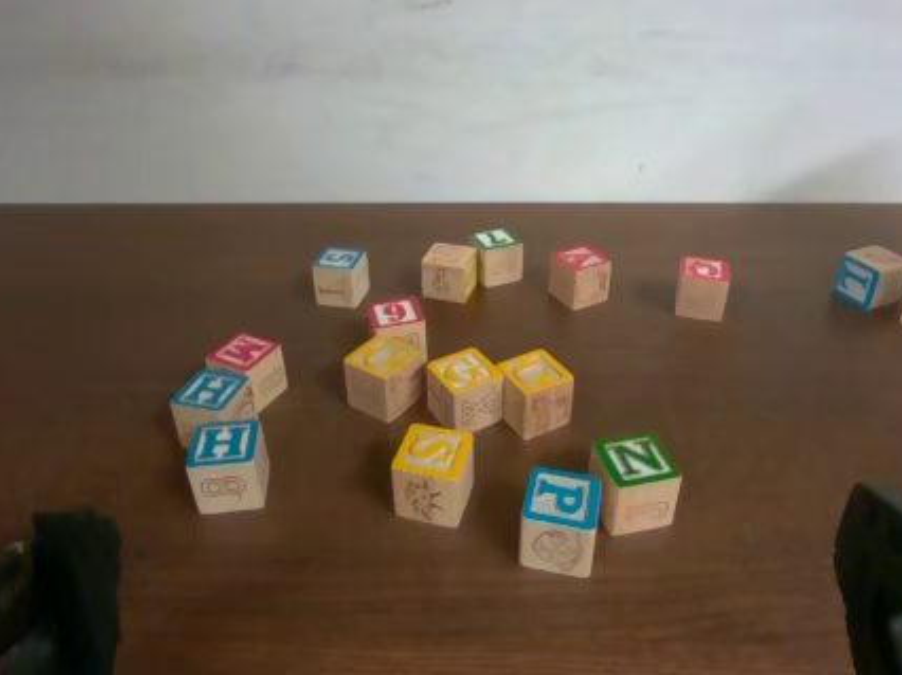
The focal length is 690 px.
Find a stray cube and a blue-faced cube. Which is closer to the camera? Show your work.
Stray cube: pixel (562, 513), depth ~ 27.7 cm
Blue-faced cube: pixel (227, 451), depth ~ 30.7 cm
Compare the depths: 27.7 < 30.7
Closer: stray cube
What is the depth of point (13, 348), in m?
0.437
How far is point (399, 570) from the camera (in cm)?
28.8
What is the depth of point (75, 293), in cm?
49.5
